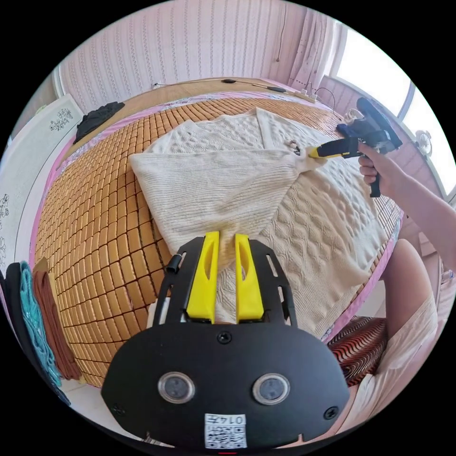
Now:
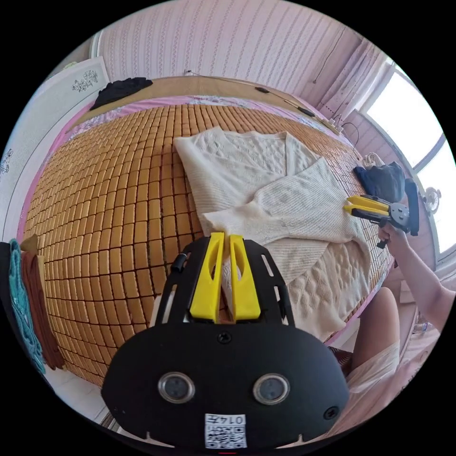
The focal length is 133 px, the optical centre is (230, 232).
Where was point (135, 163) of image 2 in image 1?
[121, 169]
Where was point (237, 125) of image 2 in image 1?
[207, 114]
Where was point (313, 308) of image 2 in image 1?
[325, 260]
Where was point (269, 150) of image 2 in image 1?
[241, 126]
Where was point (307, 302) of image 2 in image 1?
[315, 254]
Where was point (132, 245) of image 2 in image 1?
[126, 233]
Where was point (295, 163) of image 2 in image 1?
[270, 131]
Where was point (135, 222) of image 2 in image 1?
[127, 214]
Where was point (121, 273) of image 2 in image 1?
[118, 261]
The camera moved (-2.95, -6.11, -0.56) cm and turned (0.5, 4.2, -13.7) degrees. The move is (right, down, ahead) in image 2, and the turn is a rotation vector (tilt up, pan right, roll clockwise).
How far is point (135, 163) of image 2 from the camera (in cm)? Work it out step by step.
In image 1: (121, 169)
Lens distortion: too large to triangulate
Depth by eye ≈ 23.2 cm
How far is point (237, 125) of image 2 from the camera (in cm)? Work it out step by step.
In image 1: (207, 114)
Lens distortion: too large to triangulate
Depth by eye ≈ 36.3 cm
